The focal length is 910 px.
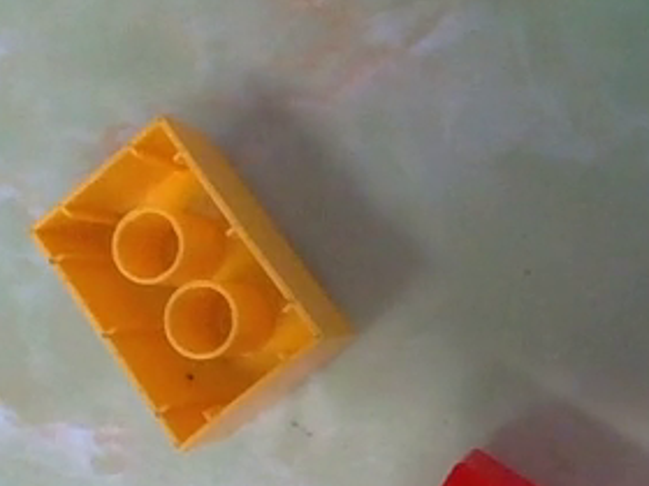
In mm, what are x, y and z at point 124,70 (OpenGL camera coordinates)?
(-39, 34, -186)

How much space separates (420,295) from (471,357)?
1.5 cm

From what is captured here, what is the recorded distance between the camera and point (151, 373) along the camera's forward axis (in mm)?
156

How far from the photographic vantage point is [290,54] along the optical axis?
0.176 meters

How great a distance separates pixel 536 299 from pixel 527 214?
16mm

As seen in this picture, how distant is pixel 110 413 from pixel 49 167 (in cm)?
5.1

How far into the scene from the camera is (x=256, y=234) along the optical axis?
154mm

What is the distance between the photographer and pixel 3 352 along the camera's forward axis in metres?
0.189

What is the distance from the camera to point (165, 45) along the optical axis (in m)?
0.184

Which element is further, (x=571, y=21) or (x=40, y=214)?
(x=40, y=214)

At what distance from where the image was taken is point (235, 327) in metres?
0.152

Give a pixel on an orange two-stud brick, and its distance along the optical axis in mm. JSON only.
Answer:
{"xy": [188, 281], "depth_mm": 160}

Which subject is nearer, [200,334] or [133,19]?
[200,334]

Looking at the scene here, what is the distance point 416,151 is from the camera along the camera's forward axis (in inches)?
6.58

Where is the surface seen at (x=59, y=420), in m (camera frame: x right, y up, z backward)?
(-0.052, -0.035, -0.184)

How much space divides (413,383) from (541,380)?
0.023m

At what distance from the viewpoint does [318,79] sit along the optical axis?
174 millimetres

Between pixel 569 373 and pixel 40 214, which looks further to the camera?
pixel 40 214
